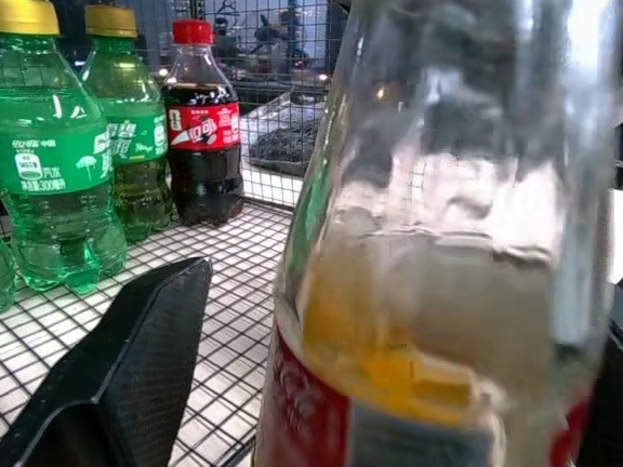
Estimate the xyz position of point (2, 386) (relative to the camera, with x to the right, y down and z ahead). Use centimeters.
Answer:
(-14.4, 7.2, 20.1)

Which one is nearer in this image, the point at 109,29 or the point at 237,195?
the point at 109,29

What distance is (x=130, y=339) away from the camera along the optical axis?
6.3cm

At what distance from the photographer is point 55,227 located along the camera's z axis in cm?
25.5

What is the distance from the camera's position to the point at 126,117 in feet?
1.00

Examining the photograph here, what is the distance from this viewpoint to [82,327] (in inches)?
9.72

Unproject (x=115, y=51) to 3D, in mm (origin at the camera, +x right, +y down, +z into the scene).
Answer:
(-135, -126, 299)

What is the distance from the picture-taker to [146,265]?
0.32 meters

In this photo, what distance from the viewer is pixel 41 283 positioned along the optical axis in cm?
27.0

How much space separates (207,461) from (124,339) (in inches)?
4.90

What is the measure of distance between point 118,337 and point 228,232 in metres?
0.31

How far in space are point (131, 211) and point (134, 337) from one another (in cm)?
29.7

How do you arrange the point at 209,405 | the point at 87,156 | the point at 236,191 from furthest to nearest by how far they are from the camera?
the point at 236,191 > the point at 87,156 > the point at 209,405

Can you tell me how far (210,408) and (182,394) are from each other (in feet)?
0.40

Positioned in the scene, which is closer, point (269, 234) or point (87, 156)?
point (87, 156)

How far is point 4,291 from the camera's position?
0.837ft

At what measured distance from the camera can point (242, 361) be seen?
219 millimetres

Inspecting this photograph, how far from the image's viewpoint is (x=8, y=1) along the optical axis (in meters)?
0.22

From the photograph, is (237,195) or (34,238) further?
(237,195)

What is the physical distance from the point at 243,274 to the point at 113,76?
165mm

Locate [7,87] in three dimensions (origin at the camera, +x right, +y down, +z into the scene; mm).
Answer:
(-160, -77, 229)

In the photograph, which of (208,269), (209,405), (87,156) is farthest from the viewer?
(87,156)

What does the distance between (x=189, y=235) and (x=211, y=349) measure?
0.16 m
